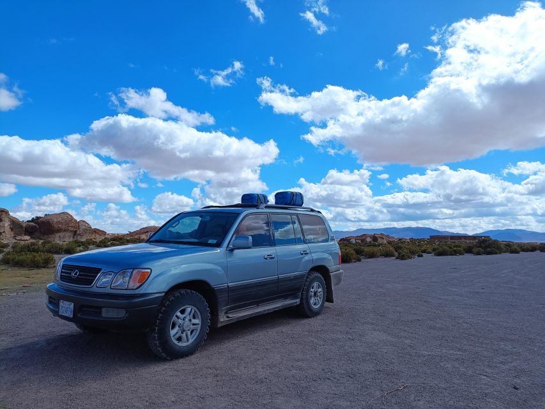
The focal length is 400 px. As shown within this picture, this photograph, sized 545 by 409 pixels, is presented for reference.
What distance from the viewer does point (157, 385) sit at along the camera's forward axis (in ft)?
13.0

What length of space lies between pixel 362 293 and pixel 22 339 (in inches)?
284

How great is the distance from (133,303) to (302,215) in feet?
12.1

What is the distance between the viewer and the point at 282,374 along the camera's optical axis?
4.24m

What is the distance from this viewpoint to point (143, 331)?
177 inches

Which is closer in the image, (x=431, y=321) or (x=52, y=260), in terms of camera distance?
(x=431, y=321)

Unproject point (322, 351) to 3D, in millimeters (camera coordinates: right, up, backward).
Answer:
(634, -1849, -5043)

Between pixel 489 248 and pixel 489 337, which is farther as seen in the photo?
pixel 489 248

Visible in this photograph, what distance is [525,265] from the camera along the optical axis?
61.2 ft

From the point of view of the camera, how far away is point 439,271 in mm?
15773

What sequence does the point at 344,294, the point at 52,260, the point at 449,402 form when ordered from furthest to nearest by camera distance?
the point at 52,260 → the point at 344,294 → the point at 449,402

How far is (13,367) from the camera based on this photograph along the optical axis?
447cm

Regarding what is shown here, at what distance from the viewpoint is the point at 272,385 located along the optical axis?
13.0ft

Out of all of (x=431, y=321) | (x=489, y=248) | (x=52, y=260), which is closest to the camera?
(x=431, y=321)

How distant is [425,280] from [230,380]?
33.6 ft

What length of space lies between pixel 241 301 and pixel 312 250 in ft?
6.57

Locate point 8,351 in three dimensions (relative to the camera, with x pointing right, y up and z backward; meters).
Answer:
(-3.31, -1.85, -5.04)

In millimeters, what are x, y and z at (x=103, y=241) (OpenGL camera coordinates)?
(-14292, -3167, -34031)

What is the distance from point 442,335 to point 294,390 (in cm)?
310

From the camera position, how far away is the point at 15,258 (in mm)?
16766

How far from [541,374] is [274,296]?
11.3 feet

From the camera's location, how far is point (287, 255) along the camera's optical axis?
6492mm
